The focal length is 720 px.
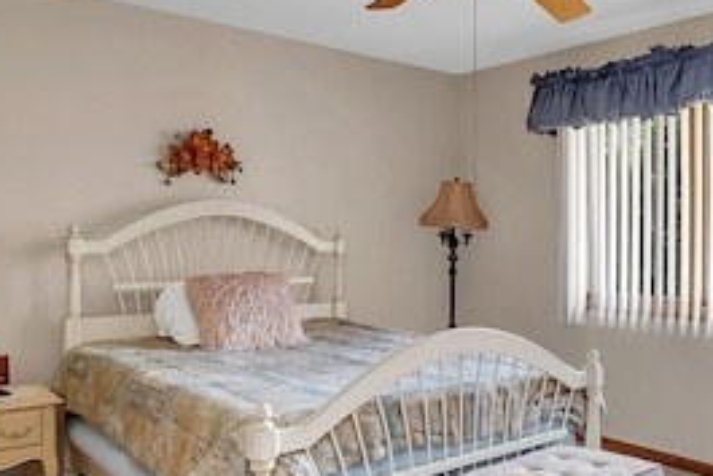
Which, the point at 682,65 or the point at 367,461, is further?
the point at 682,65

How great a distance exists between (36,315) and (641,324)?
313cm

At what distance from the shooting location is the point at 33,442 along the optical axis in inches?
135

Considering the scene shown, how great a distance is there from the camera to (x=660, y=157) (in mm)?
3772

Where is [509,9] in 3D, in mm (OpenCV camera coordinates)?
(837, -1207, 3755)

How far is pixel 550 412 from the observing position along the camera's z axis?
2.83 meters

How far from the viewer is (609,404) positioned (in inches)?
163

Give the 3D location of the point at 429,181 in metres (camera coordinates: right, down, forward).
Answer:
(0.57, -0.40, 5.21)

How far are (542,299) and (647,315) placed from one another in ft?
2.81

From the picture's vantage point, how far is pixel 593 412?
9.33ft

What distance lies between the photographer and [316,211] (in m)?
4.76

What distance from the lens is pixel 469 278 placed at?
522 centimetres

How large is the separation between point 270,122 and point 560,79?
1.78m

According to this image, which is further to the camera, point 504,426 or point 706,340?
point 706,340

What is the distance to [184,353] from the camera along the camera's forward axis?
3.62 metres

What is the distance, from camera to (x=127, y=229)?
411 centimetres

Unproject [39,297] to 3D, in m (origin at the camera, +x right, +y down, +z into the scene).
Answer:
(-1.47, 0.30, 3.98)

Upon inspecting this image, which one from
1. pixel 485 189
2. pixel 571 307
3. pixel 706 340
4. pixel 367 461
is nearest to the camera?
pixel 367 461

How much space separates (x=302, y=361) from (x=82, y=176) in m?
1.56

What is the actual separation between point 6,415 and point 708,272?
10.8 feet

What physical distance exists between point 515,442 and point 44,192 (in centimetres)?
265

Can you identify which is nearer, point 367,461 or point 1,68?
point 367,461

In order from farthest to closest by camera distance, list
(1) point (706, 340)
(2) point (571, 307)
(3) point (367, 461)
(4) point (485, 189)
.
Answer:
1. (4) point (485, 189)
2. (2) point (571, 307)
3. (1) point (706, 340)
4. (3) point (367, 461)
